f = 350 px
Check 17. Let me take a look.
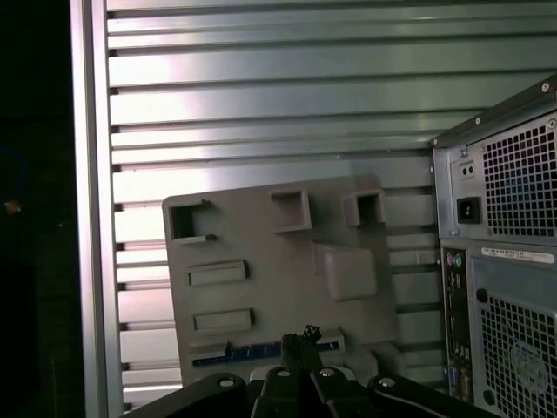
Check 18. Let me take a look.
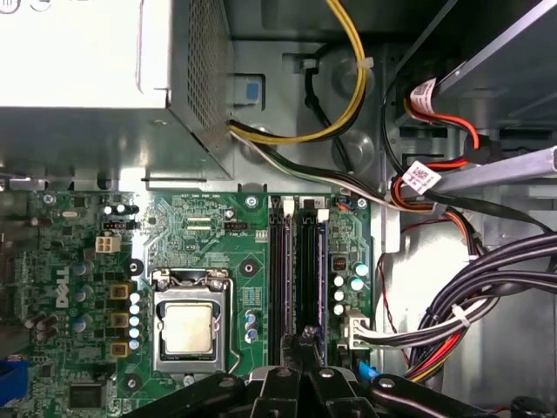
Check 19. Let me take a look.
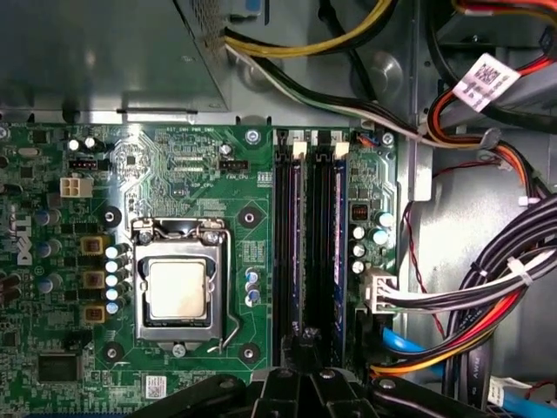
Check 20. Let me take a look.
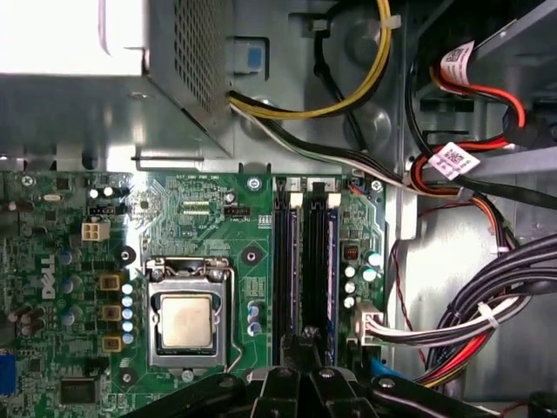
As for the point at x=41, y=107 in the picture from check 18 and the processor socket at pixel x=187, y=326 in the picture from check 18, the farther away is the processor socket at pixel x=187, y=326 in the picture from check 18.
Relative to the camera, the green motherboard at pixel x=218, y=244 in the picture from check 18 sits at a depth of 226 mm.
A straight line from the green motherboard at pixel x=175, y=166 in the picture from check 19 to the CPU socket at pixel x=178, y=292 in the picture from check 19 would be 67 mm long.
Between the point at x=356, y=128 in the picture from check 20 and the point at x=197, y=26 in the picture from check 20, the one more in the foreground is the point at x=197, y=26 in the picture from check 20.
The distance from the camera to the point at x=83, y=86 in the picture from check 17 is 347 mm.
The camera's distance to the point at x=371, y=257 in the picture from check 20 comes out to 201 mm.
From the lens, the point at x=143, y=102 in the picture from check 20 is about 81 mm away.
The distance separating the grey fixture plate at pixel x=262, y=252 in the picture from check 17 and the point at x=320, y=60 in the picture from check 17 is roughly 205 mm.
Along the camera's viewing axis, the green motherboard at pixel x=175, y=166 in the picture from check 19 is 185 mm out.
